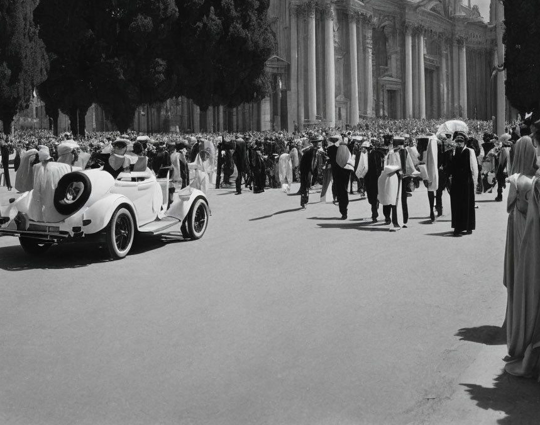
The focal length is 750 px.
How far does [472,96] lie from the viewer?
66264 mm

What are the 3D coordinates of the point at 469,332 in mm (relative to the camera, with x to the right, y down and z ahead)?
(1559, 939, 5857)

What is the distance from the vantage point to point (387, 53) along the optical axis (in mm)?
56334

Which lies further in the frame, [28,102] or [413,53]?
[413,53]

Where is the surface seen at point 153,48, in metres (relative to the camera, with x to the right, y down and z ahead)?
(-5.56, -7.80, 35.61)

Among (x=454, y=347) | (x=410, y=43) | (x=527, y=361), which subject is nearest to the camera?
(x=527, y=361)

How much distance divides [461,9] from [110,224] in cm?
6218

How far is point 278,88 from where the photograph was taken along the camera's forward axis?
1756 inches

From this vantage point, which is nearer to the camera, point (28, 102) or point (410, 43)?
point (28, 102)

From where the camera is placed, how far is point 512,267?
5.11m

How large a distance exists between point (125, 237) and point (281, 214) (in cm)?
579

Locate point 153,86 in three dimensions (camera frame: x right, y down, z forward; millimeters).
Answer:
(-5561, -5979, 35640)

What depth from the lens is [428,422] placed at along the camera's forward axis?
13.4 feet

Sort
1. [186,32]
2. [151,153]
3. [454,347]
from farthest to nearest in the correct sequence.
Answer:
[186,32]
[151,153]
[454,347]

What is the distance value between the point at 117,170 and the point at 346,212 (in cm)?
516

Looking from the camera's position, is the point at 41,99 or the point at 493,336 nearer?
the point at 493,336

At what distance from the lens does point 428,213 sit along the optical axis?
50.2 feet

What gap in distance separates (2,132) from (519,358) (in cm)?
4194

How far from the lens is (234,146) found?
24.0 m

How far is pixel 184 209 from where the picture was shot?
37.3 feet

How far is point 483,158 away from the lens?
2055cm

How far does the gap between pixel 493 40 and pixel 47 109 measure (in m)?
42.3

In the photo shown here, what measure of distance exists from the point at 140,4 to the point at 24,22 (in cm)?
691
